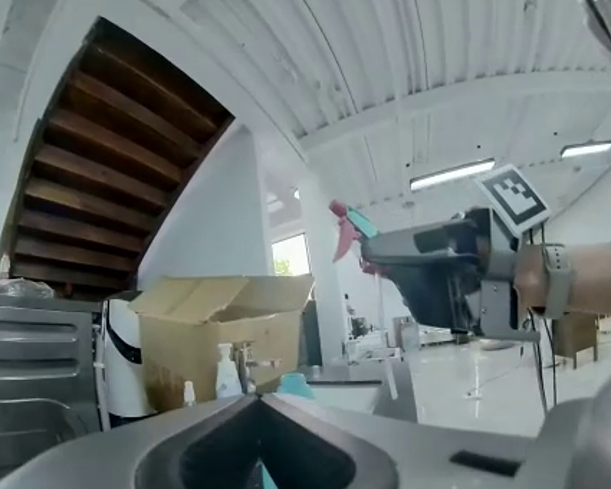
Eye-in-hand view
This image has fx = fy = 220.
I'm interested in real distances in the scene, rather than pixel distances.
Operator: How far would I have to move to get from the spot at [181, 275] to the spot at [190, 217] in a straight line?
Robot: 0.53 m.
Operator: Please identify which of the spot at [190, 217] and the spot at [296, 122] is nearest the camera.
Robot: The spot at [190, 217].
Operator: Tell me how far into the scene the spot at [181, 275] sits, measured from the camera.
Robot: 1.65 m.
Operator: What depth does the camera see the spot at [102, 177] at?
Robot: 1.21 m.
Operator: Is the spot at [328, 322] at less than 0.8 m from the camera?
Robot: No.
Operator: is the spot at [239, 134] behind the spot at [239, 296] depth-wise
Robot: Yes.
